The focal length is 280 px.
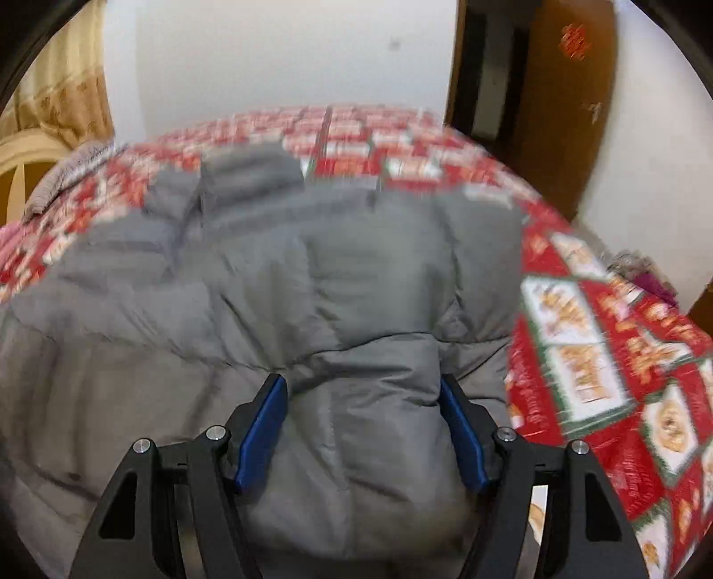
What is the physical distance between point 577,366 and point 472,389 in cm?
11.4

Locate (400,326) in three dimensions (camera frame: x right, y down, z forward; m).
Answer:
(0.018, 0.009, 0.116)

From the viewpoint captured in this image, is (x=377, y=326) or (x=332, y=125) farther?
(x=332, y=125)

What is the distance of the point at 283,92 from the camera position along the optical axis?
1.454 meters

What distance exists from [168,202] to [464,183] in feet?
1.260

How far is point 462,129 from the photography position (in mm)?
2922

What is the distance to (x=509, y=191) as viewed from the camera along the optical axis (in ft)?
1.159

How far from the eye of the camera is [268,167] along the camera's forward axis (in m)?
0.243

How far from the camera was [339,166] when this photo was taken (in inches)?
14.54

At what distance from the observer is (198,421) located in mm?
107

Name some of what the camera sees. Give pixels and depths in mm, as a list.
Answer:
- grey quilted jacket (267,289): 145 mm

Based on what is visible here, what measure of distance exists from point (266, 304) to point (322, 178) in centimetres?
26.1

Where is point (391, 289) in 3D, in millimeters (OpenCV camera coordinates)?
(15, -8, 123)

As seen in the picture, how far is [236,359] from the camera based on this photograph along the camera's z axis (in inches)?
5.29

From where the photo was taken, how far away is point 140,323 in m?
0.139

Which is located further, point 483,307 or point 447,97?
point 447,97

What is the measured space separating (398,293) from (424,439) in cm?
6.3

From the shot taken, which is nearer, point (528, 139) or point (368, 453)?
point (368, 453)
